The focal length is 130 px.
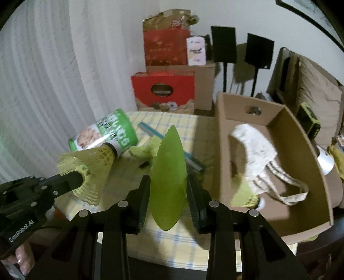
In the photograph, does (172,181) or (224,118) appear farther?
(224,118)

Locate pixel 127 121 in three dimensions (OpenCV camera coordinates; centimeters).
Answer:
(-9.4, -4.0, 27.4)

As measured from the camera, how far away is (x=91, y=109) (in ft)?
1.322

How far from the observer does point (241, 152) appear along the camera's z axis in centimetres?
19.5

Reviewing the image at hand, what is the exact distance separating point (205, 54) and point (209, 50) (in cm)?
13.0

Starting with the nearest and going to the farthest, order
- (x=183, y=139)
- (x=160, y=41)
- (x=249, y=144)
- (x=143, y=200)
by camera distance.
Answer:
(x=143, y=200)
(x=249, y=144)
(x=183, y=139)
(x=160, y=41)

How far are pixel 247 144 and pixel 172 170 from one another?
5.47 inches

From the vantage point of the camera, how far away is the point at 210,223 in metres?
0.064

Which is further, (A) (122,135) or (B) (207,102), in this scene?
(B) (207,102)

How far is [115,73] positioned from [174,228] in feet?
1.856

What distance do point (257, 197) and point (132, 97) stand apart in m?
0.692

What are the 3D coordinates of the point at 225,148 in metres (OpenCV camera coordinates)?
(0.081, 0.012, 0.194)

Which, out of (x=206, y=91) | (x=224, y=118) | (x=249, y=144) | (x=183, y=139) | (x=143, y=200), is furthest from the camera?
(x=206, y=91)

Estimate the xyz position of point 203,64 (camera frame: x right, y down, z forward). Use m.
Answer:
(0.169, -0.390, 0.610)

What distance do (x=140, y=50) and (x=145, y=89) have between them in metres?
0.225

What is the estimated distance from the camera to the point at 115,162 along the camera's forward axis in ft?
0.983

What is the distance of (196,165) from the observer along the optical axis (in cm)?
27.8

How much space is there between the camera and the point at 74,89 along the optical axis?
339 millimetres

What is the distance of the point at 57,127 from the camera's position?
359 millimetres

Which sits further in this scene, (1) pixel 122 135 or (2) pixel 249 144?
(1) pixel 122 135

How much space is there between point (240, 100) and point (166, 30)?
51.0cm

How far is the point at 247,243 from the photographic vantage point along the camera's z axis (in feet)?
0.150

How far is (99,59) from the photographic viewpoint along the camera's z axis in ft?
1.224
